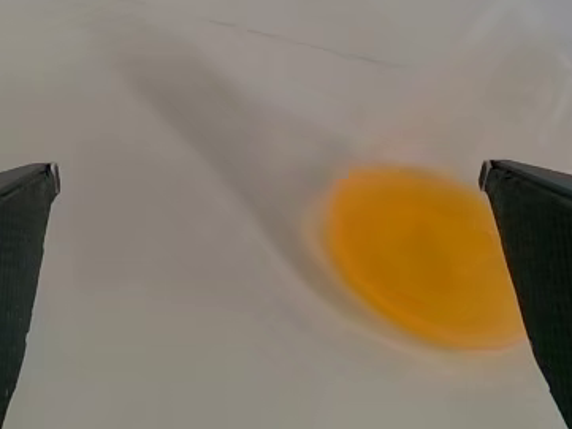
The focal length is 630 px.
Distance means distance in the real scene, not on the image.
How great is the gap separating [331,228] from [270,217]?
0.091 feet

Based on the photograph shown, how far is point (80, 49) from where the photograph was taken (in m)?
0.321

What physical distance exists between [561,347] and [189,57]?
295 millimetres

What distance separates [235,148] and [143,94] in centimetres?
5.7

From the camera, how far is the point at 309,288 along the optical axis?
263 mm

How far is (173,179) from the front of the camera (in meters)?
0.280

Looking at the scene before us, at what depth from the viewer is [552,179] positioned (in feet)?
0.285

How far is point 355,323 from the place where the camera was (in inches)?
10.15

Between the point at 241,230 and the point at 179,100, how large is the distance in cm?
8.6

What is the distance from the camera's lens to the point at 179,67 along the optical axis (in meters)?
0.336

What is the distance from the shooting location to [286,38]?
15.12 inches

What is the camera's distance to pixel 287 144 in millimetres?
313

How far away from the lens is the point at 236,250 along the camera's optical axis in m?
0.267

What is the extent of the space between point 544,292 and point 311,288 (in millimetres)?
179

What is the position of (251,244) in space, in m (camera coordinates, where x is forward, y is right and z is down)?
(0.271, -0.015, 0.012)

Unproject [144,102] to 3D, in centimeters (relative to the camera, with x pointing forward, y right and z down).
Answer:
(30.8, -7.1, -5.7)

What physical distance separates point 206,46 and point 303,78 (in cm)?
5.9

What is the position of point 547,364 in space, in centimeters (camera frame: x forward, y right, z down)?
(8.7, 3.4, 2.0)
